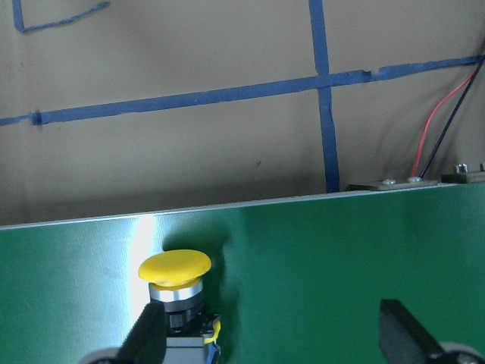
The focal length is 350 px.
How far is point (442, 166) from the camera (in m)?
0.26
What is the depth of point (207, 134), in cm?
28.2
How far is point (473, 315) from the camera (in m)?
0.20
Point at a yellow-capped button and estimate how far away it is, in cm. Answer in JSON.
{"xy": [172, 268], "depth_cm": 19.5}
